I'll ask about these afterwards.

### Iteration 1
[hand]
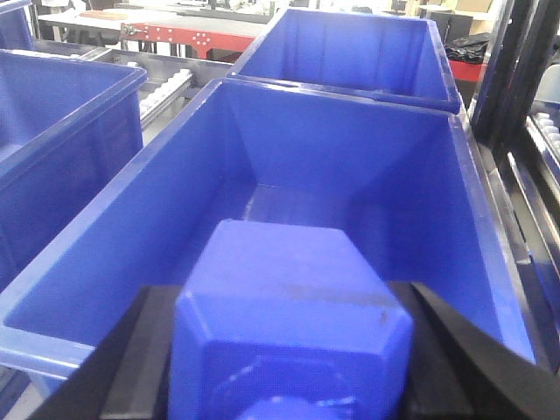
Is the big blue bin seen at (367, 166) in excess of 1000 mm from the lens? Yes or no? No.

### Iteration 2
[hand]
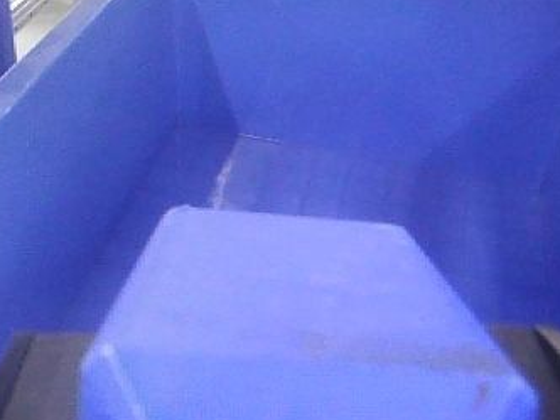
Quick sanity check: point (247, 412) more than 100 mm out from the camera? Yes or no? No.
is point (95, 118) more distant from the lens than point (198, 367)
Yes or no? Yes.
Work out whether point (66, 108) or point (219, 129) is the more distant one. The more distant is point (219, 129).
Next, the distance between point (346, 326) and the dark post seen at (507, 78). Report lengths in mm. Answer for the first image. I get 984 mm.
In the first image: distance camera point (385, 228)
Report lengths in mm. 649 mm or so.
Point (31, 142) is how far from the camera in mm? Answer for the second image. Around 447 mm.
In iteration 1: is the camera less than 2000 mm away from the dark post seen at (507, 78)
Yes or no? Yes.
